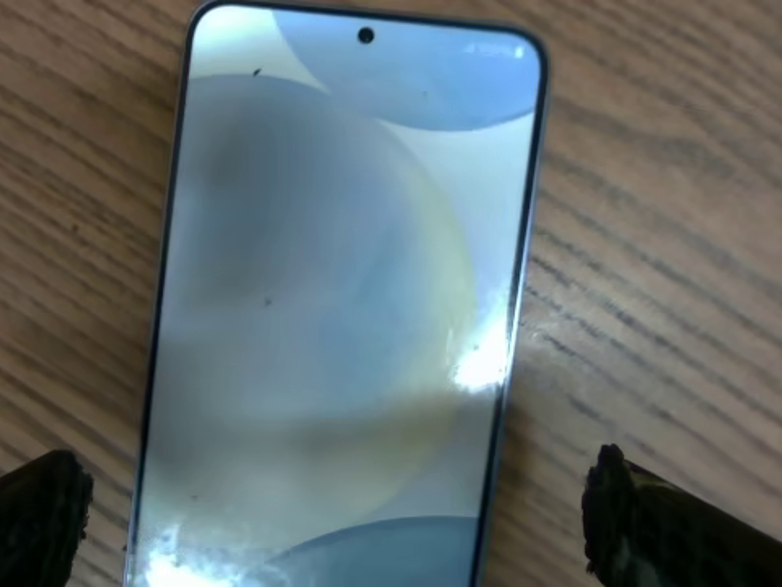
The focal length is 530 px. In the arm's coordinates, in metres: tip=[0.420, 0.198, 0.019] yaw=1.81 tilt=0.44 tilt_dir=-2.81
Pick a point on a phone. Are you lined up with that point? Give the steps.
Phone: pixel (362, 114)
Where the gripper would land: (341, 454)
Error right in the image ≈ 0.004 m
Error up in the image ≈ 0.070 m
Image right, in the arm's axes = (cos(yaw), sin(yaw)) = (cos(1.81), sin(1.81)) = (-0.237, 0.972)
Image up, in the arm's axes = (-sin(yaw), cos(yaw)) = (-0.972, -0.237)
Move = error right × image right + error up × image up = 0.004 × (-0.237, 0.972) + 0.070 × (-0.972, -0.237) = (-0.069, -0.013) m
Target = tip + move = (0.420, 0.198) + (-0.069, -0.013) = (0.351, 0.185) m
Length of the move = √((-0.069)² + (-0.013)²) = 0.070 m
Lined up (within 0.02 m)? 0.070 ≥ 0.02, so no
